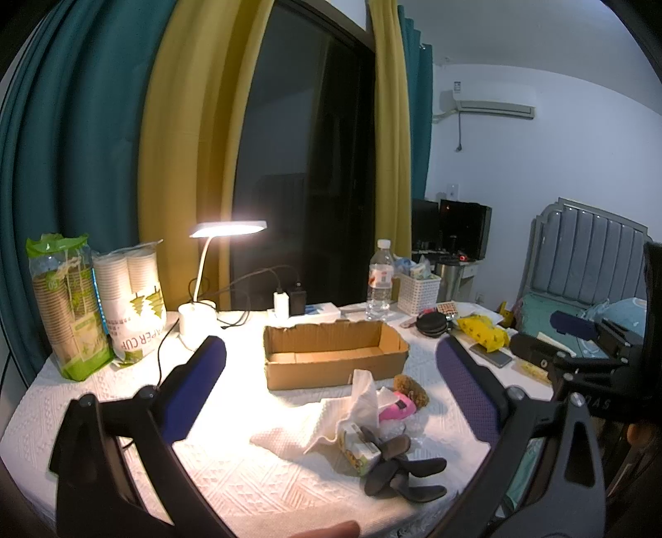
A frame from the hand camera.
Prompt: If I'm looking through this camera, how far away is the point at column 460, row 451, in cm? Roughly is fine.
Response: around 26 cm

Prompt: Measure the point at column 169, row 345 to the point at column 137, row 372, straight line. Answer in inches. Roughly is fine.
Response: around 4 in

